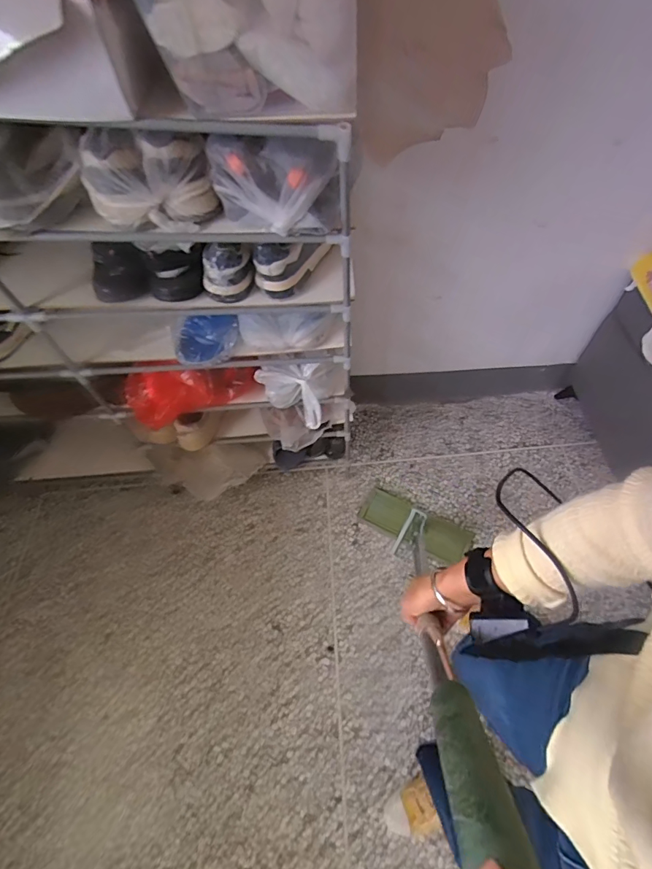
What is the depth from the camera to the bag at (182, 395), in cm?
94.8
